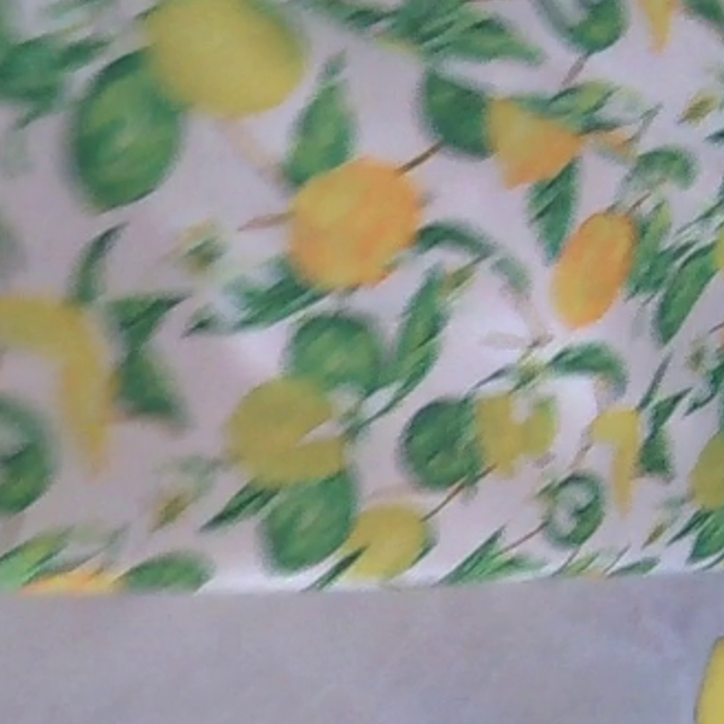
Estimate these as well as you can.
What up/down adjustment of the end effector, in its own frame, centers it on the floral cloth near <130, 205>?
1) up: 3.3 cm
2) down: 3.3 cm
1
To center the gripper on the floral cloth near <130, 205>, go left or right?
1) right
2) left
2
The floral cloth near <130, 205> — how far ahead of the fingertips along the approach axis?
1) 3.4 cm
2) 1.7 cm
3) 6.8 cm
3
